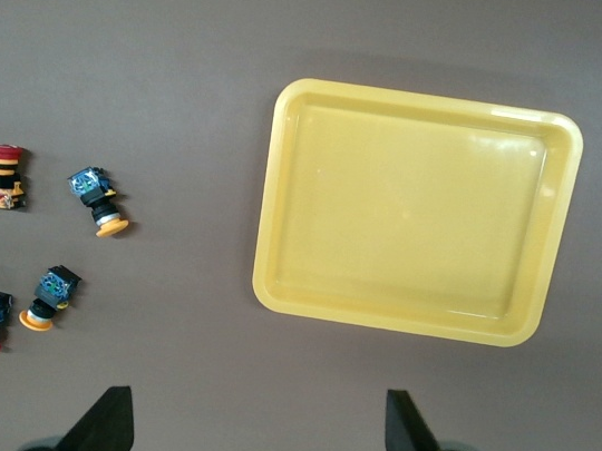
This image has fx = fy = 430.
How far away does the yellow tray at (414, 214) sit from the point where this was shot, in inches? 19.8 inches
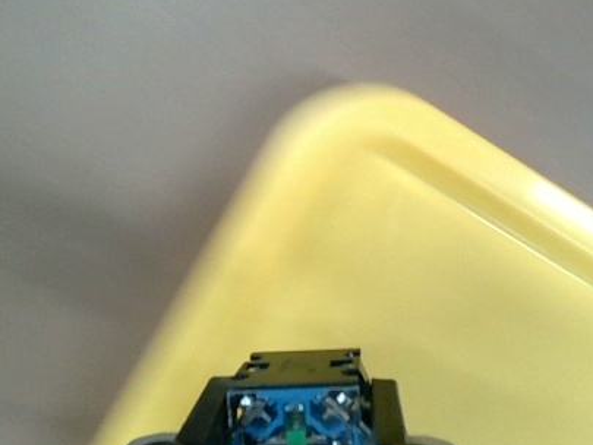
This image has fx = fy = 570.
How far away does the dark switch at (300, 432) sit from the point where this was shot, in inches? 5.5 inches
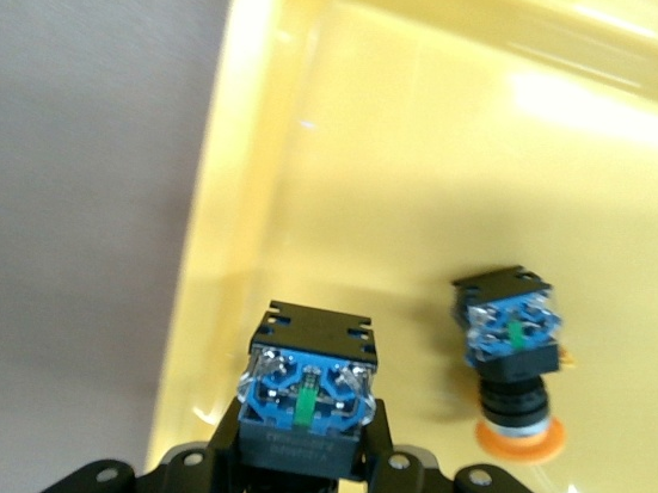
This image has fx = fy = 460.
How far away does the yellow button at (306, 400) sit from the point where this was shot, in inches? 5.0 inches
